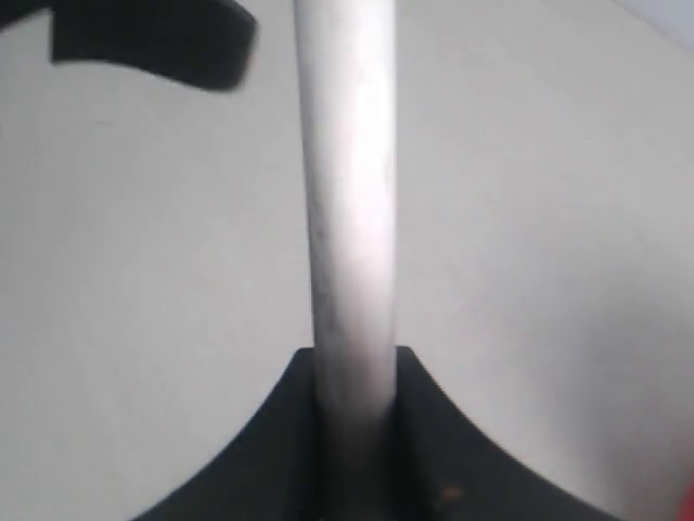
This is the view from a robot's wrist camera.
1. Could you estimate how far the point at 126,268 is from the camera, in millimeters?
392
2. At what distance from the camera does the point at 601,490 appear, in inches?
12
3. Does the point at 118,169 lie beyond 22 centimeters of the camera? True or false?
True.
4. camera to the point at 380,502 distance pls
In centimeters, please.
9
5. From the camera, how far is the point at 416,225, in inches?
15
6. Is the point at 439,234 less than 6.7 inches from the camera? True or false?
False.
